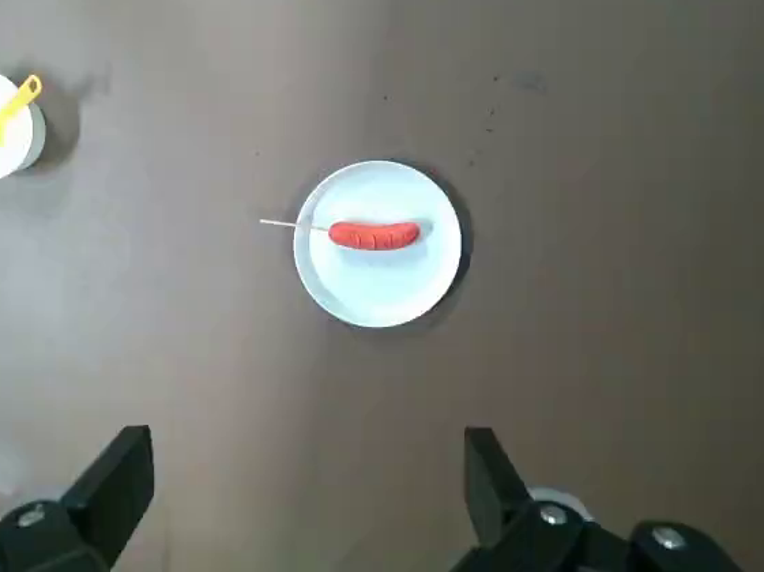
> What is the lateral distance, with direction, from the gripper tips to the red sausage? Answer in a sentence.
Seen from the wrist camera, the red sausage is offset from the fingertips by 0.04 m right.
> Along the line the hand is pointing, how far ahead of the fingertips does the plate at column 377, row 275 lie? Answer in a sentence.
Counting only the direction the gripper points, the plate is ahead of the jaw tips by 0.44 m.
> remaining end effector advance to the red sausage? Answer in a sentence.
Ignoring sideways offset, the red sausage is ahead of the fingertips along the gripper's axis by 0.42 m.
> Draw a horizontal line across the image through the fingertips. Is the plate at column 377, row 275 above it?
Yes.
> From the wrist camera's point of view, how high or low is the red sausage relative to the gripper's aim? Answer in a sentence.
According to the wrist camera, the red sausage sits relative to the claw's center line at 0.02 m up.
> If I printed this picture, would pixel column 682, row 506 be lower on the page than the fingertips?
Yes.
